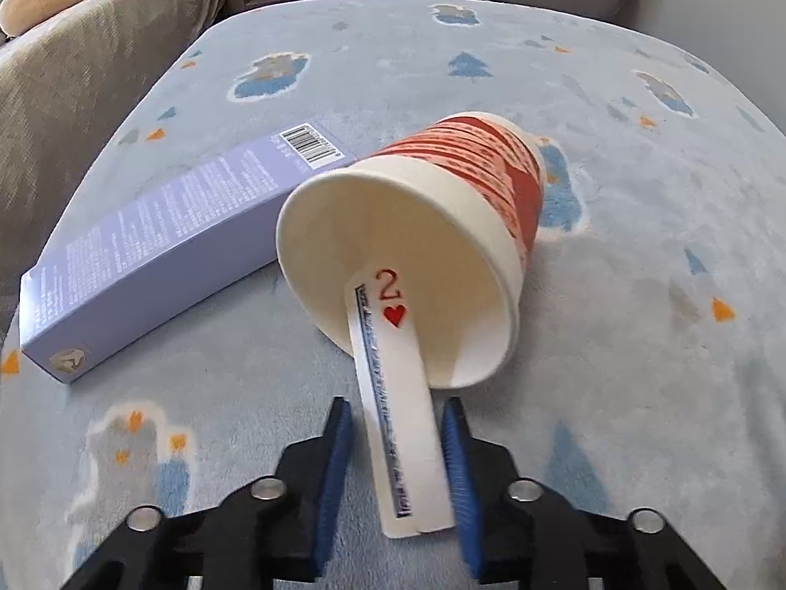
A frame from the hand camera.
Which way, left or right, should the box located at 94,293 be dragged across the image to reach the playing card?
[a] right [b] left
-> [a]
I need the paper cup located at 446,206 at the box located at 94,293. Do I move it left or right in the picture?
[a] right [b] left
-> [b]
Down or up in the picture: which way must the box located at 94,293 go to end up at the playing card?
[a] down [b] up
-> [a]
